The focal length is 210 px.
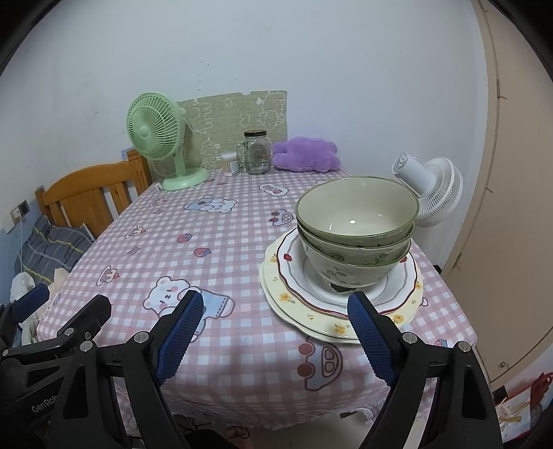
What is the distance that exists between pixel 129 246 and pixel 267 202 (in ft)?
1.076

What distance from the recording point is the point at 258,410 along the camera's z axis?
0.546 feet

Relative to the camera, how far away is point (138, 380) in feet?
0.153

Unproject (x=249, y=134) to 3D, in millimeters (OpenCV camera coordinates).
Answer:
(-78, -313, 598)

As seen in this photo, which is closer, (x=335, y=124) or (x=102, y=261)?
(x=102, y=261)

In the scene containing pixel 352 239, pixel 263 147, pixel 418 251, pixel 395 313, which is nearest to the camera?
pixel 352 239

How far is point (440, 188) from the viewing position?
54.2cm

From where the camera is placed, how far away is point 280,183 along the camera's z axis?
1.966 feet

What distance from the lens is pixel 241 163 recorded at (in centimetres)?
65.8

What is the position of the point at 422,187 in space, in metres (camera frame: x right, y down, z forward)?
(0.519, -0.175, 0.602)

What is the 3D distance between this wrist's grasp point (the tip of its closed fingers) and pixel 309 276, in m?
0.137

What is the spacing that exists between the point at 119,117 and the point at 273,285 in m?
0.895

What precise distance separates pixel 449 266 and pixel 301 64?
53.62 inches

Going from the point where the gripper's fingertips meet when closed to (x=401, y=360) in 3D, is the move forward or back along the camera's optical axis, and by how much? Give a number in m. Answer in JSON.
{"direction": "back", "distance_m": 0.069}

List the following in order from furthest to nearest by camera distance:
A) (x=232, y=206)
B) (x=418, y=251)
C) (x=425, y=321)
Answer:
1. (x=232, y=206)
2. (x=418, y=251)
3. (x=425, y=321)

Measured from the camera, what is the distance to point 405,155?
23.57 inches

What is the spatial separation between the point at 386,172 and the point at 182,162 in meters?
0.795

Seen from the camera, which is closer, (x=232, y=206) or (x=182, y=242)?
(x=182, y=242)

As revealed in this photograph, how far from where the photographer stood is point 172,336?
7.4 centimetres

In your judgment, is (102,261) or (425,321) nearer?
(425,321)

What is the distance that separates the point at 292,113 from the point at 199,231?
535 millimetres

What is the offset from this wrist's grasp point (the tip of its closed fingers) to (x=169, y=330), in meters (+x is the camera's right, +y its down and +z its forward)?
(-0.045, 0.003, -0.054)

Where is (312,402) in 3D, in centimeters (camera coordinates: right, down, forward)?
(3.7, 16.2, 15.9)

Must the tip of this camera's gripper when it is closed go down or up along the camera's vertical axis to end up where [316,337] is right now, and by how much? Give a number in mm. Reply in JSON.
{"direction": "down", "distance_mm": 58}

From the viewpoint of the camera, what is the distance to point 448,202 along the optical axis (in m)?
0.514

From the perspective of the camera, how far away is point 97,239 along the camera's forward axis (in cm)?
39.4

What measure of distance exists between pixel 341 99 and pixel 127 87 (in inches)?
32.54
